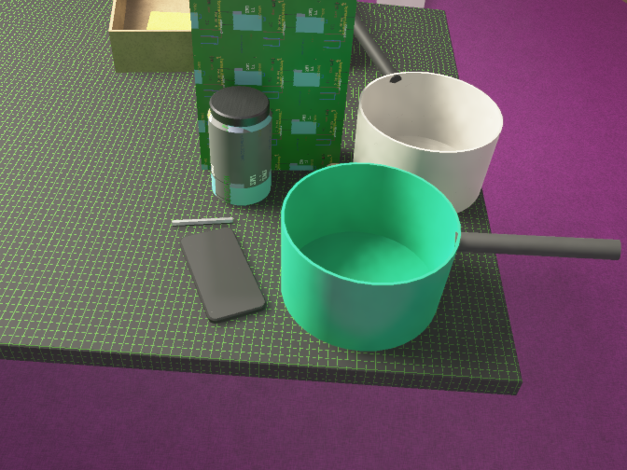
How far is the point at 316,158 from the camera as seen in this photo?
37.02 inches

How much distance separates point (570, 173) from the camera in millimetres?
2518

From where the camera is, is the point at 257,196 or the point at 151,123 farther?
the point at 151,123

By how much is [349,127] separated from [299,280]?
41.8 cm

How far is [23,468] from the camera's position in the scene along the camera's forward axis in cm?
154.9

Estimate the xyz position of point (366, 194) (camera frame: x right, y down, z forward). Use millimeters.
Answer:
(67, -51, 816)

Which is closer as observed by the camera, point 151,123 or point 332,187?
point 332,187

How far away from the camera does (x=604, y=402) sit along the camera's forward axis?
1762mm

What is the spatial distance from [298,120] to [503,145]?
1923 mm

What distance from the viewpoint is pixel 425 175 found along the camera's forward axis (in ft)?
2.759

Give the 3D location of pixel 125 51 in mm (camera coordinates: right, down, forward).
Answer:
(-311, -304, 1089)

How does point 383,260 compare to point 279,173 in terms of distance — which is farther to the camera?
point 279,173

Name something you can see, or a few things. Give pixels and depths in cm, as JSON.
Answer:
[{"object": "pot", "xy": [426, 125], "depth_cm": 101.3}, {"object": "phone", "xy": [222, 275], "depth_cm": 78.4}]

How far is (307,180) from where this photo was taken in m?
0.762

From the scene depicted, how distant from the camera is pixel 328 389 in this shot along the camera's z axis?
1747mm

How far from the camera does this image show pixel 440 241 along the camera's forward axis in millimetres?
773

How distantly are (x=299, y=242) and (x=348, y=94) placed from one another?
15.51 inches

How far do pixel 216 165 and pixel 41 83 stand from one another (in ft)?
1.371
